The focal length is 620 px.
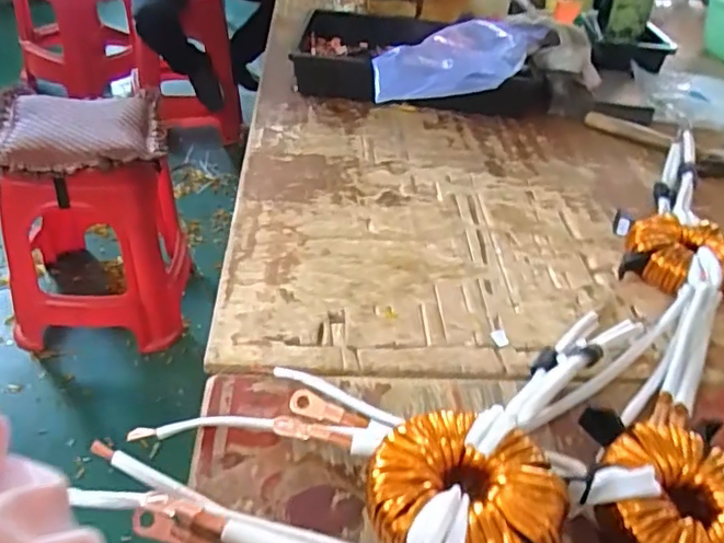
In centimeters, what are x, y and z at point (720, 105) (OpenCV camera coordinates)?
(59.6, -27.6, 103.9)

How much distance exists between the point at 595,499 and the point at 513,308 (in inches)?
8.95

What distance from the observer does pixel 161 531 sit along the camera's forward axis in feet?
1.253

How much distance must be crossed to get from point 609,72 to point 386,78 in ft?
1.486

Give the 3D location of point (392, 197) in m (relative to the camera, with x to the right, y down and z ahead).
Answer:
(0.036, -0.087, 0.731)

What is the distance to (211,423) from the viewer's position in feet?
1.464

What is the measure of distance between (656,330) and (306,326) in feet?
1.030

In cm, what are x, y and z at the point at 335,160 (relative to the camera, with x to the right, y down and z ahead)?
(-3.3, -14.1, 78.9)

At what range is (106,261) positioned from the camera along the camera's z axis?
175.4 centimetres

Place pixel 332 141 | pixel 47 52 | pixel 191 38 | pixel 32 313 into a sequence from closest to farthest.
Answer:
1. pixel 332 141
2. pixel 32 313
3. pixel 191 38
4. pixel 47 52

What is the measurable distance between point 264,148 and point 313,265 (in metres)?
0.257

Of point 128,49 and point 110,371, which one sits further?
point 128,49

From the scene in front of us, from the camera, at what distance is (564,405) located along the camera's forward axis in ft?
1.621

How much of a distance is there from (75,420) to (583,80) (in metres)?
1.316

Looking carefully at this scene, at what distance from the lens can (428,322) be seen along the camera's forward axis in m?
0.563

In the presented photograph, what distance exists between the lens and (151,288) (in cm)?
146.7

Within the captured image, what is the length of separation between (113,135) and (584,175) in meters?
1.006

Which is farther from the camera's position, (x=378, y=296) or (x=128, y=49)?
(x=128, y=49)

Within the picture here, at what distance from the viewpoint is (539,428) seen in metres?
0.483

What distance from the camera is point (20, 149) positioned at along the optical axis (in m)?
1.264

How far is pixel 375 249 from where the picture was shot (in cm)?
64.3

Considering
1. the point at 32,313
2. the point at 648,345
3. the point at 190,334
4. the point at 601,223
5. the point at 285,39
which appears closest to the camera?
the point at 648,345

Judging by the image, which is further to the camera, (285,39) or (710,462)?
(285,39)
